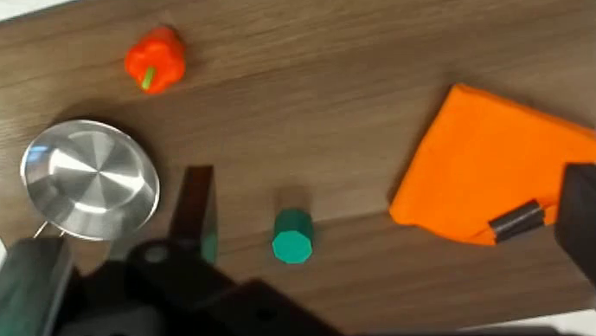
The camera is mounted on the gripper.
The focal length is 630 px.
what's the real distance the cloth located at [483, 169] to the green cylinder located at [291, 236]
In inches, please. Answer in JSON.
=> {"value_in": 7.7}
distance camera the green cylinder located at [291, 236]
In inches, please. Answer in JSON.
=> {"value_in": 24.7}
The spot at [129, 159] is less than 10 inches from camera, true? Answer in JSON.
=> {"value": false}
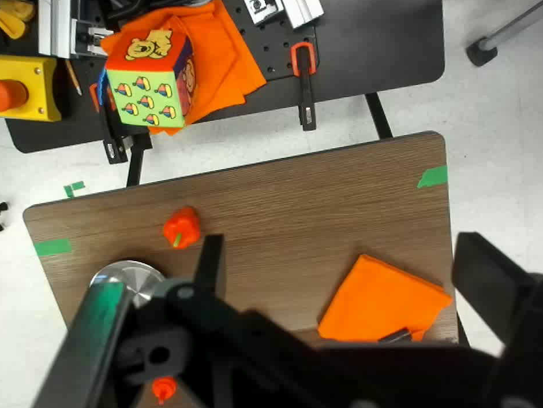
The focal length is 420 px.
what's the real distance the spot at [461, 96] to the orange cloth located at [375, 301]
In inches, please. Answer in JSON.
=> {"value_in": 32.4}
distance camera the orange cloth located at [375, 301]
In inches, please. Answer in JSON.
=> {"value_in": 25.9}
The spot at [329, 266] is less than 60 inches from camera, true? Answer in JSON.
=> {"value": true}
